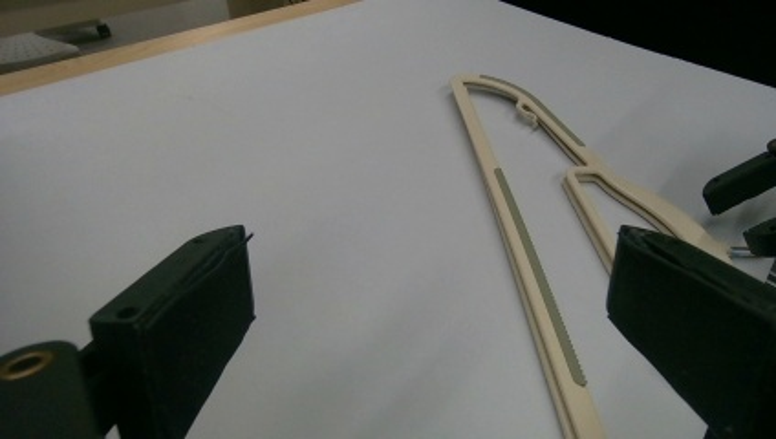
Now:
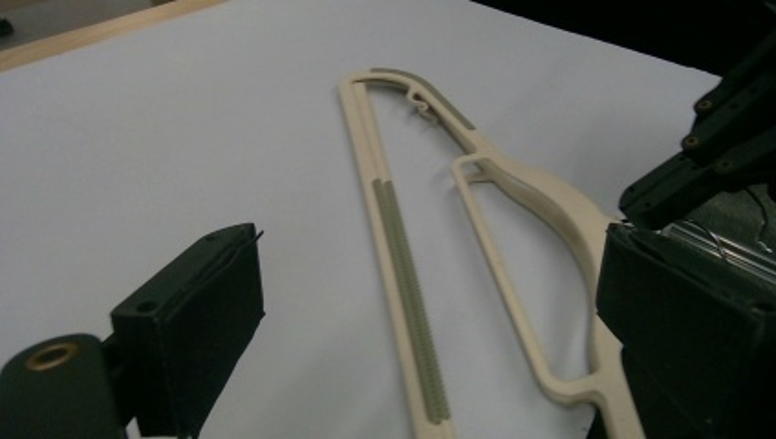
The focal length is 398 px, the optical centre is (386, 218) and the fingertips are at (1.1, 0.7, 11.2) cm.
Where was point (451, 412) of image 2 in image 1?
[586, 380]
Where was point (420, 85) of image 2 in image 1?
[527, 97]
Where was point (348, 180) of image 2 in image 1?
[465, 176]
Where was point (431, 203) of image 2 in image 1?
[547, 207]
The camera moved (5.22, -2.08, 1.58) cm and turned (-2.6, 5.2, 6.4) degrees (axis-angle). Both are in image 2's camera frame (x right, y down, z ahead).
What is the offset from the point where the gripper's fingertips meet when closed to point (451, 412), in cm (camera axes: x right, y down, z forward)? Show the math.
Same point in image 1: (586, 380)
Lens distortion: small
Without the rotation = (586, 380) rotated by (2.6, -5.2, -6.4) degrees = (555, 333)
Disparity in x = 555 − 451 = 104 px
Pixels from centre = 555 − 386 = 169 px
Depth = (focal length × move right − pixels from centre × move ahead) / disparity = (398 × 5.22 − 169 × 1.58) / 104 = (2077.56 − 267.02) / 104 = 1810.54 / 104 = 17.4 cm
Right of the camera = (x − centre x) × depth / focal length = (451 − 386) × 17.4 / 398 = 2.8 cm
Down from the camera = (y − centre y) × depth / focal length = (412 − 218) × 17.4 / 398 = 8.5 cm
From the fingertips = (right, down, depth) − fingertips = (2.8, 8.5, 17.4) − (1.1, 0.7, 11.2) = (1.7, 7.8, 6.2) cm
Between the fingers? no
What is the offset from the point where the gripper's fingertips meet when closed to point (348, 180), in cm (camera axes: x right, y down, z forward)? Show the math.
Same point in image 1: (465, 176)
Lens distortion: small
Without the rotation = (465, 176) rotated by (2.6, -5.2, -6.4) degrees = (422, 152)
Disparity in x = 422 − 348 = 74 px
Pixels from centre = 422 − 386 = 36 px
Depth = (focal length × move right − pixels from centre × move ahead) / disparity = (398 × 5.22 − 36 × 1.58) / 74 = (2077.56 − 56.88) / 74 = 2020.68 / 74 = 27.3 cm
Right of the camera = (x − centre x) × depth / focal length = (348 − 386) × 27.3 / 398 = -2.6 cm
Down from the camera = (y − centre y) × depth / focal length = (180 − 218) × 27.3 / 398 = -2.6 cm
From the fingertips = (right, down, depth) − fingertips = (-2.6, -2.6, 27.3) − (1.1, 0.7, 11.2) = (-3.7, -3.3, 16.1) cm
Between the fingers? no
